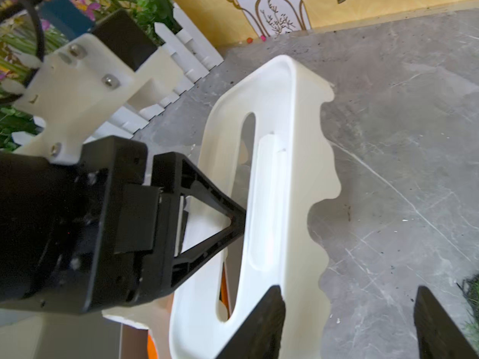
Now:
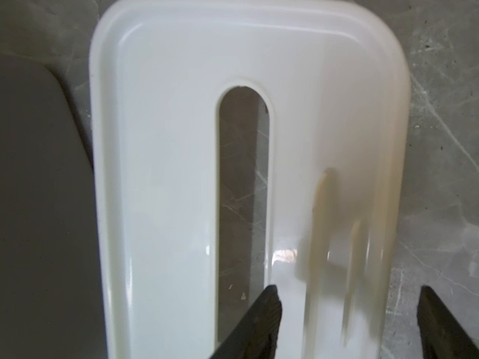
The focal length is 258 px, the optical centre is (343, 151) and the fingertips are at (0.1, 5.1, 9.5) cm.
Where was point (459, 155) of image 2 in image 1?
[432, 228]
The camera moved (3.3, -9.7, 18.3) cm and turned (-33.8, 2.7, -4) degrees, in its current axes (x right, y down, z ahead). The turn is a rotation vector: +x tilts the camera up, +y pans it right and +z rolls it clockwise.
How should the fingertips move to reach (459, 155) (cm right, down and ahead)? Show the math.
In image 1: (432, 228)
Lens distortion: small, but non-square pixels can throw off triangulation
Depth ~ 13.0 cm
Right of the camera = (x - centre x) * depth / focal length = (459 - 343) * 13.0 / 258 = 5.8 cm
Down from the camera = (y - centre y) * depth / focal length = (155 - 151) * 13.0 / 258 = 0.2 cm
From the fingertips = (right, down, depth) - fingertips = (5.8, 0.2, 13.0) - (0.1, 5.1, 9.5) = (5.7, -4.9, 3.5) cm
Would closing now pinch that exact spot? no
